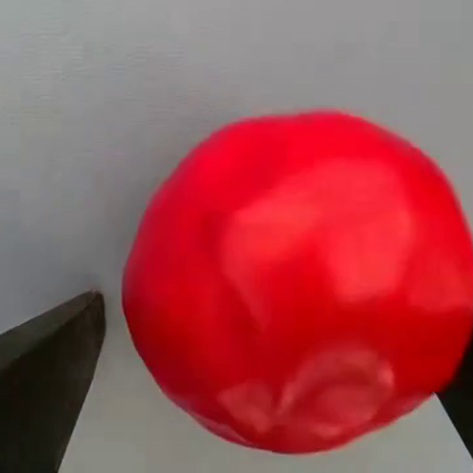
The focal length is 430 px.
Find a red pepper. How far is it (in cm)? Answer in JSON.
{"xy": [301, 289], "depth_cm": 6.0}
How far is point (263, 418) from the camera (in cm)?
6.2
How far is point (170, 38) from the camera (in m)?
0.097
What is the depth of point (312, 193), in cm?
6.2
